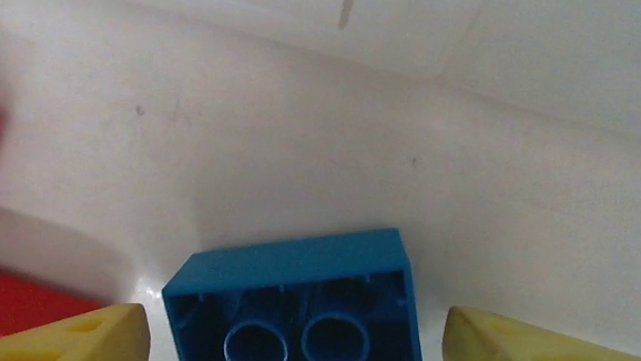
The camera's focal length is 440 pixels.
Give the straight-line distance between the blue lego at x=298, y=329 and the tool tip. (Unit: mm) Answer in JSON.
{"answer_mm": 2}
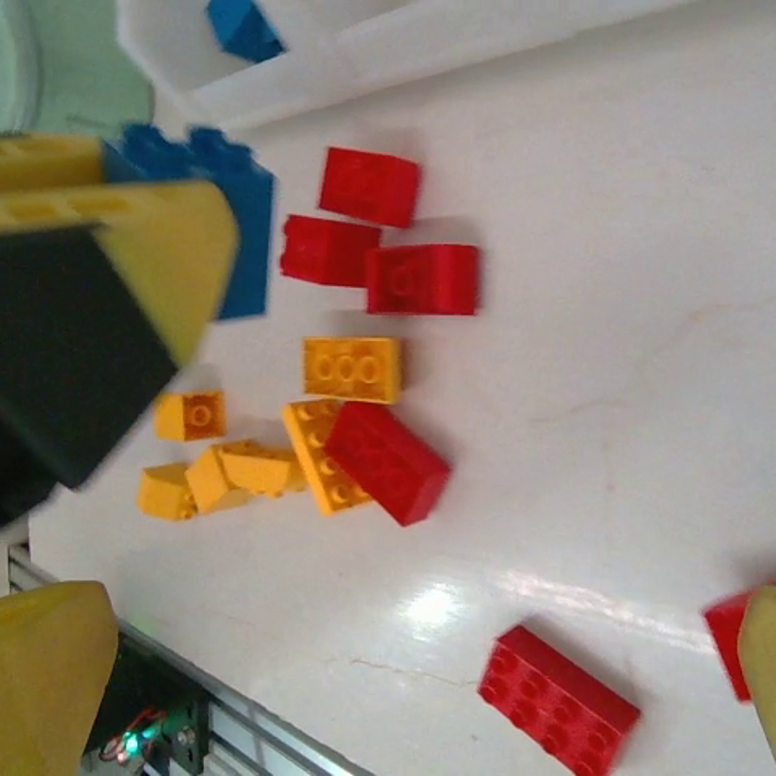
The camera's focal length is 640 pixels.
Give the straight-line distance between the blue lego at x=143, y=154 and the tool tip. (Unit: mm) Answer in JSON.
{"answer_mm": 118}
